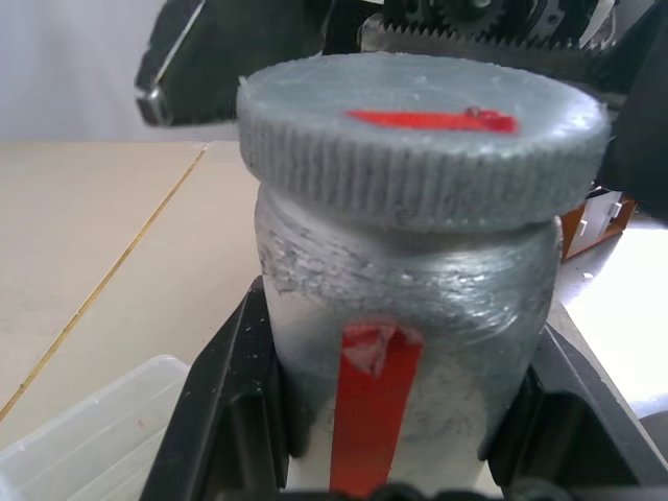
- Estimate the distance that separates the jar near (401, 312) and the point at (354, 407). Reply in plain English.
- 1.7cm
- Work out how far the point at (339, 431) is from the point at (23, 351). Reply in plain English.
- About 32.8cm, straight-line.
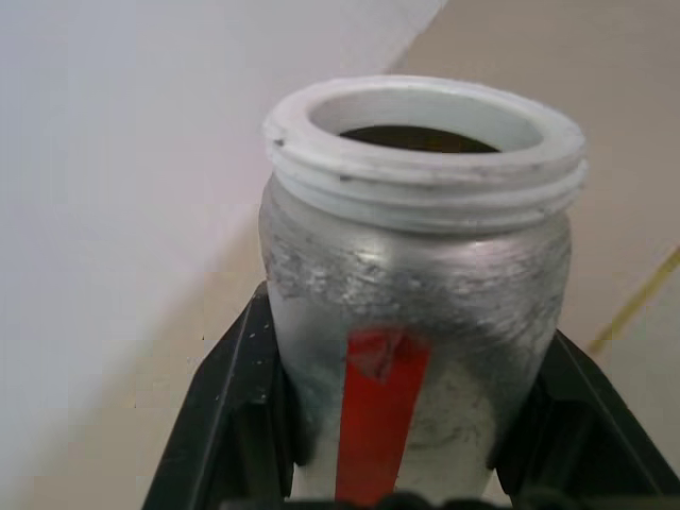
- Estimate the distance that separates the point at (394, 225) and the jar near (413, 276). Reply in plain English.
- 0.7cm
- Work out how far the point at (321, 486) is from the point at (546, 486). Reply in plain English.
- About 3.6cm, straight-line.
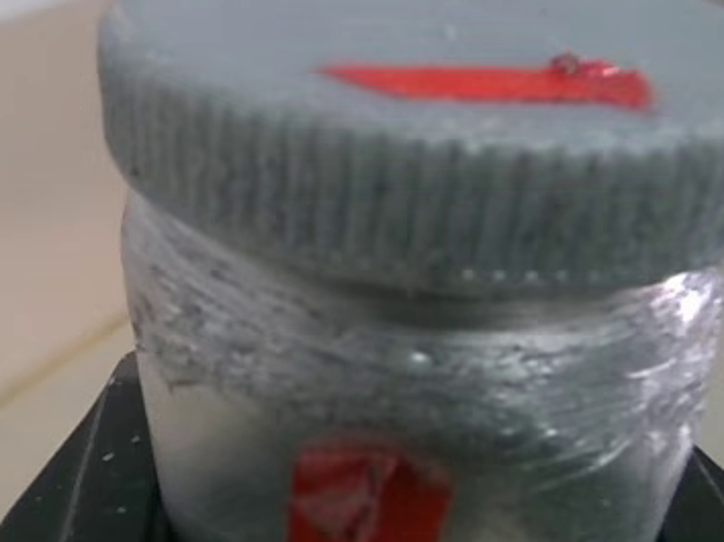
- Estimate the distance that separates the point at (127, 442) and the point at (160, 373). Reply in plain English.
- 1.4cm
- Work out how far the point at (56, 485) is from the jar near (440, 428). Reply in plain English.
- About 3.3cm, straight-line.
